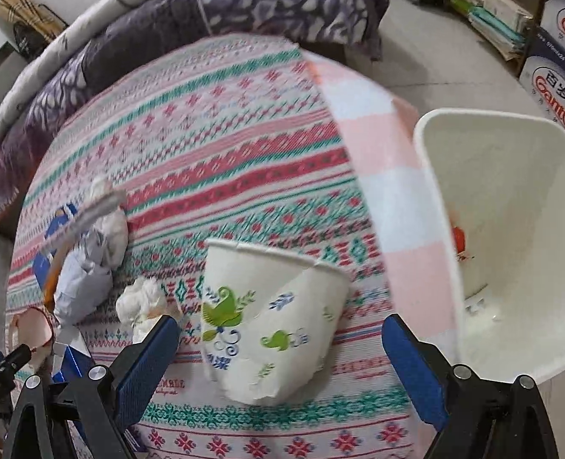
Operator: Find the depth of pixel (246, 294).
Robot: 12.5 cm
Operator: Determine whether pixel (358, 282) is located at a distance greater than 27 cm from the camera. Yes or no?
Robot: No
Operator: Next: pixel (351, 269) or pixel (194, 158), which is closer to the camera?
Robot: Pixel (351, 269)
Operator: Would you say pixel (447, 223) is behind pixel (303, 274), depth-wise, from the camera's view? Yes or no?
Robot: Yes
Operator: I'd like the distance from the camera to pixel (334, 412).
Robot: 12.6 cm
